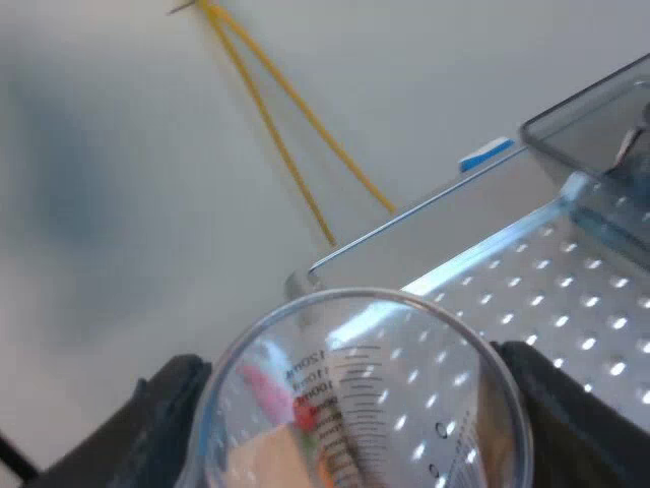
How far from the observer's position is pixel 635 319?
0.924 ft

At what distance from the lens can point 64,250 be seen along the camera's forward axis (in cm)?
106.0

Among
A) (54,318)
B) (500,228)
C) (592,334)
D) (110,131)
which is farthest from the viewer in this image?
(54,318)

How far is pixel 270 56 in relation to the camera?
1017 mm

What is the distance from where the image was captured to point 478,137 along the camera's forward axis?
122.8 cm

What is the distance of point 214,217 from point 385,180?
339 mm

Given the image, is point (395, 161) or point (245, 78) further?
point (395, 161)

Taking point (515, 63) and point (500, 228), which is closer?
point (500, 228)

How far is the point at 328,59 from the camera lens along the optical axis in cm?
105.0

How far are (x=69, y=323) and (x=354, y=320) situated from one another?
3.698 ft

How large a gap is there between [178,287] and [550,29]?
84.3 cm

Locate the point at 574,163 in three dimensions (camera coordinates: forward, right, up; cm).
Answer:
(34.9, 13.5, 5.4)

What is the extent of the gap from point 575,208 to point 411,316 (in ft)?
0.83

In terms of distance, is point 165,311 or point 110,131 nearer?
point 110,131

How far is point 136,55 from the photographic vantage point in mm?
942

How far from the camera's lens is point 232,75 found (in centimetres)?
100.3

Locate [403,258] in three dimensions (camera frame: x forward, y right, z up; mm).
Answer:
(362, 41, 0)

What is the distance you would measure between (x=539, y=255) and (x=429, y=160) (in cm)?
91.3

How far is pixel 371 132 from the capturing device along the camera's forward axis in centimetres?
114.3

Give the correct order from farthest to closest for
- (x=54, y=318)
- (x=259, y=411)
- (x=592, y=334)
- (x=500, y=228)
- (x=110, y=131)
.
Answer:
(x=54, y=318), (x=110, y=131), (x=500, y=228), (x=592, y=334), (x=259, y=411)

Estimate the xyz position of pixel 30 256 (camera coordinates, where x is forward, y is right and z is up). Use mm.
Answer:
(1047, -509, 5)

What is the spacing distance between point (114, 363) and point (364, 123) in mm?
665

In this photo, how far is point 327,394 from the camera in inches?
4.83
